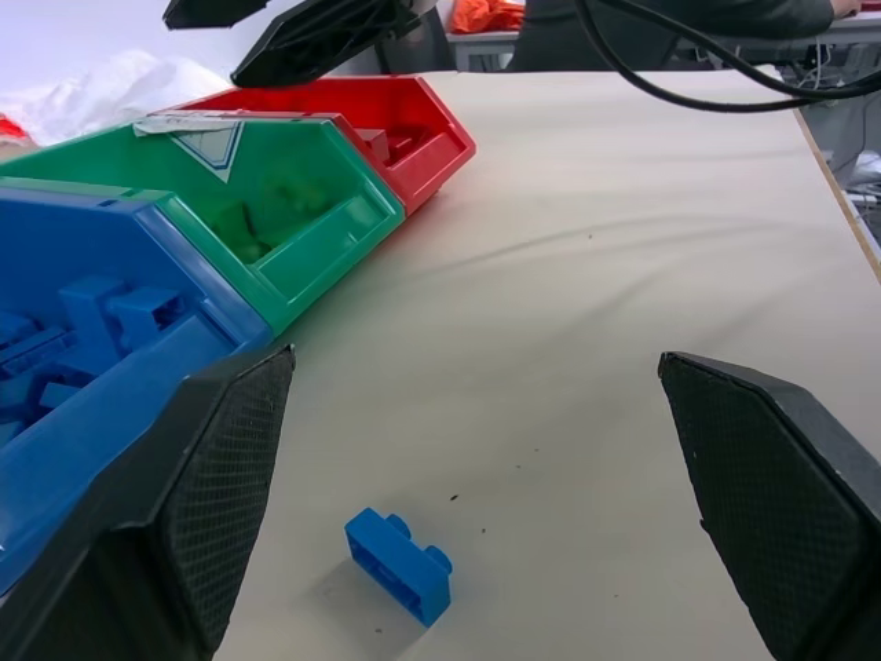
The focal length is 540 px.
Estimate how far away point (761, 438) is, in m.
0.072
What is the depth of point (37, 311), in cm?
23.8
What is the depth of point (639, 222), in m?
0.320
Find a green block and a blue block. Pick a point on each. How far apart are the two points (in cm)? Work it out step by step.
Green block: pixel (300, 207), depth ≈ 29.6 cm
Blue block: pixel (415, 574), depth ≈ 13.5 cm
Gap in the image plane ≈ 14.7 cm
Depth gap = 29.6 - 13.5 = 16.1 cm
Total distance = sqrt(gap in the image plane^2 + depth gap^2) = sqrt(14.7^2 + 16.1^2) = 21.8 cm
